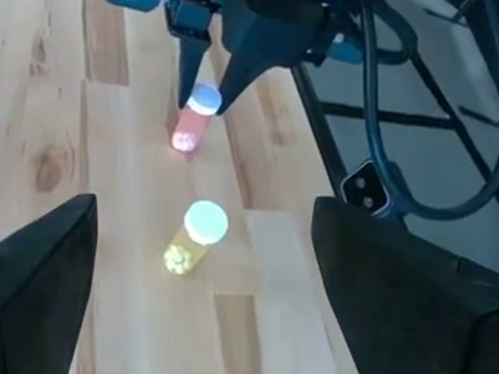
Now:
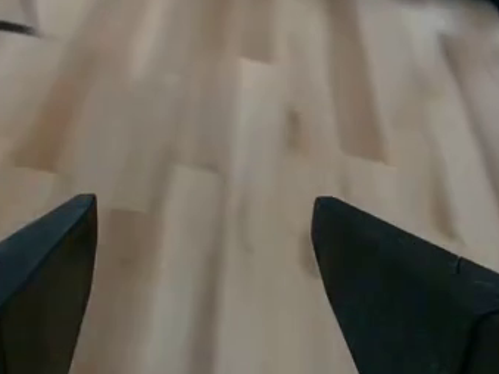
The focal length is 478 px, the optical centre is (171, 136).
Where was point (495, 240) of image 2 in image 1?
[218, 144]
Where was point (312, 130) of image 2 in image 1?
[58, 58]
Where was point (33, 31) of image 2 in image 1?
out of view
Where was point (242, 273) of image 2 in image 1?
out of view
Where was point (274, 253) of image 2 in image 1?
[5, 174]
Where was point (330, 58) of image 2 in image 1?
out of view
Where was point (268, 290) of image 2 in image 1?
out of view
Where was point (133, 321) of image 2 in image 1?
out of view
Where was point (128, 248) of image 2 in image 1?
out of view
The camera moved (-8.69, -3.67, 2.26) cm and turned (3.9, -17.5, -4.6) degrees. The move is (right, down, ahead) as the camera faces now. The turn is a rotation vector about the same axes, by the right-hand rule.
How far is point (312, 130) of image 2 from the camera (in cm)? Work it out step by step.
In image 1: (58, 58)
Lens distortion: small
Corrected for the turn = (58, 58) rotated by (-3.9, 17.5, 4.6) degrees = (211, 90)
Shift in x = 211 - 312 = -101 px
Pixels from centre = 211 - 171 = 40 px
Depth = (focal length * move right - pixels from centre * move ahead) / shift = (478 * (-8.69) - 40 * 2.26) / (-101) = (-4153.82 - 90.4) / (-101) = -4244.22 / (-101) = 42.0 cm
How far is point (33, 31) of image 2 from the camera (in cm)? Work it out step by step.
In image 1: out of view, so can't triangulate
Depth by eye ≈ 46.3 cm
